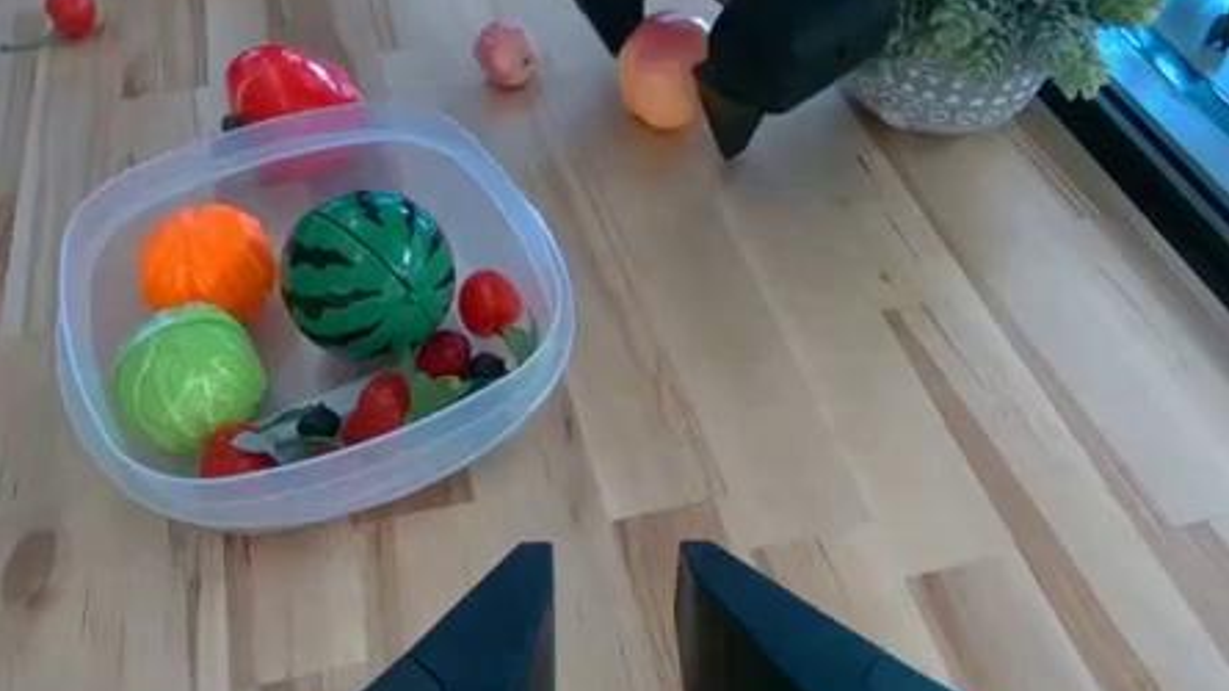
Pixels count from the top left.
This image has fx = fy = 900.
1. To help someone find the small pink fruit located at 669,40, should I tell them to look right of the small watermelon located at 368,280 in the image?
Yes.
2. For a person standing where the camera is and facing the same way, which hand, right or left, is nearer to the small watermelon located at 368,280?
Left.
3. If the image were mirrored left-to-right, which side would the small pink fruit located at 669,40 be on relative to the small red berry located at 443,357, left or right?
Left.
